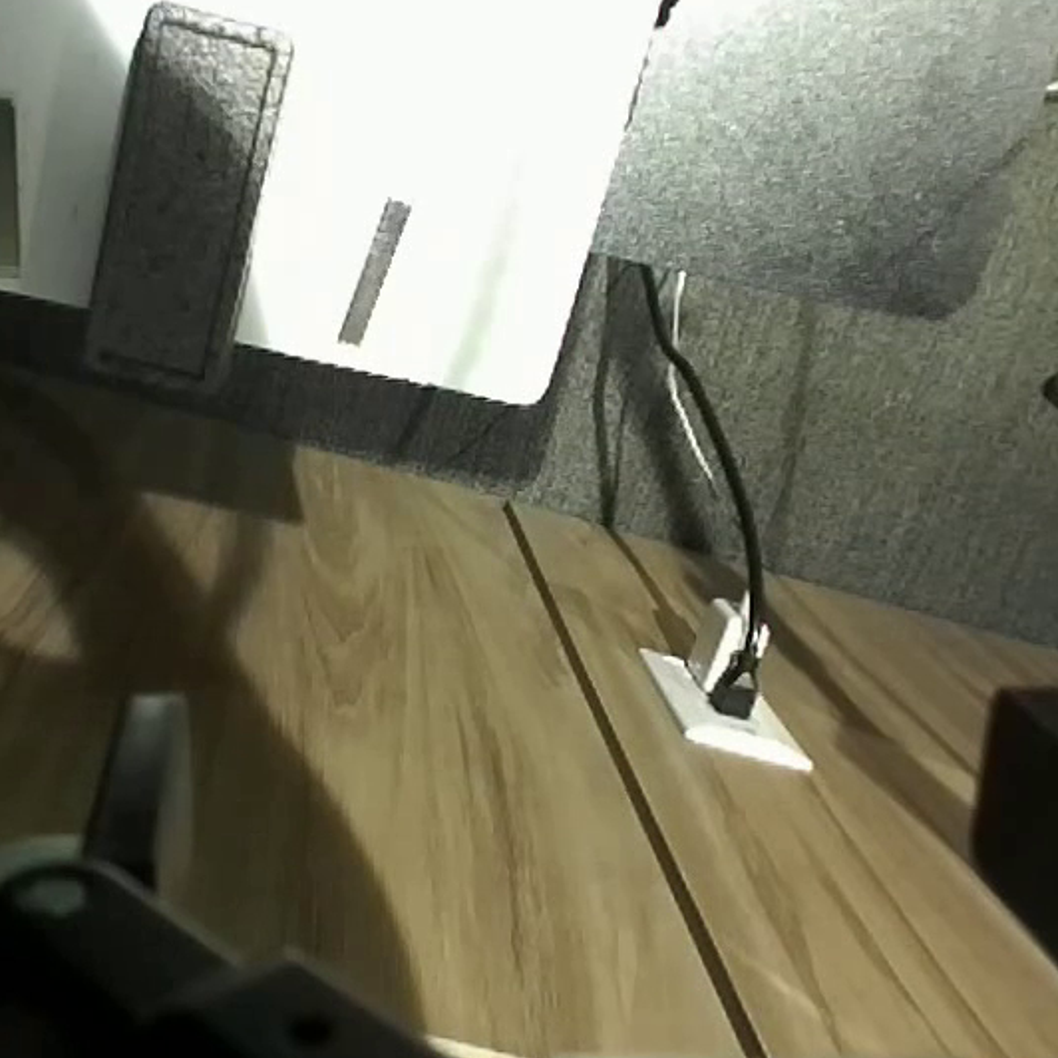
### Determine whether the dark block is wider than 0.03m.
Yes

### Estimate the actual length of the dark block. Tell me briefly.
Looks like 0.122m.

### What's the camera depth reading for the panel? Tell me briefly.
Somewhere near 0.752m.

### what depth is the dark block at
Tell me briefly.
It's roughly 0.480m from the lens.

